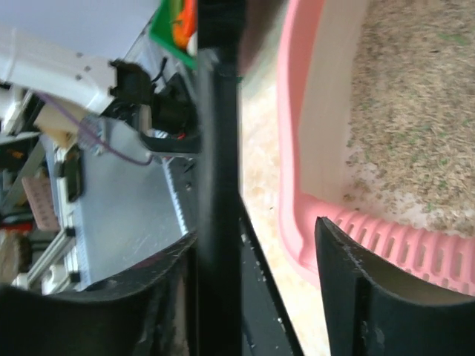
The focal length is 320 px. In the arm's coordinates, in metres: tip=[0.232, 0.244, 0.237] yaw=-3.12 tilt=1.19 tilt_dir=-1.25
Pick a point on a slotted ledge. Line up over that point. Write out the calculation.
Slotted ledge: pixel (436, 256)
Where the gripper would land: (373, 235)
Error right in the picture ≈ 0.046 m
Error up in the picture ≈ -0.016 m
Picture right, in the arm's axes = (cos(yaw), sin(yaw)) = (cos(-3.12), sin(-3.12)) = (-1.000, -0.022)
Picture up, in the arm's axes = (-sin(yaw), cos(yaw)) = (0.022, -1.000)
Move = error right · picture right + error up · picture up = 0.046 · (-1.000, -0.022) + (-0.016) · (0.022, -1.000) = (-0.046, 0.015) m
New position = tip + move = (0.232, 0.244) + (-0.046, 0.015) = (0.186, 0.259) m
Length of the move = √((-0.046)² + 0.015²) = 0.048 m
Lined up to begin with (within 0.02 m)? 0.048 ≥ 0.02, so no
